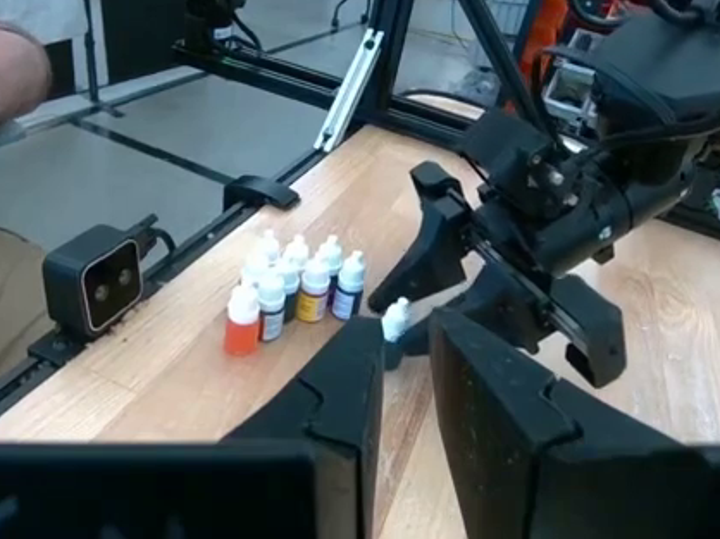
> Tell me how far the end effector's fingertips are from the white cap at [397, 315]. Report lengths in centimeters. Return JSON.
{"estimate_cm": 21.1}
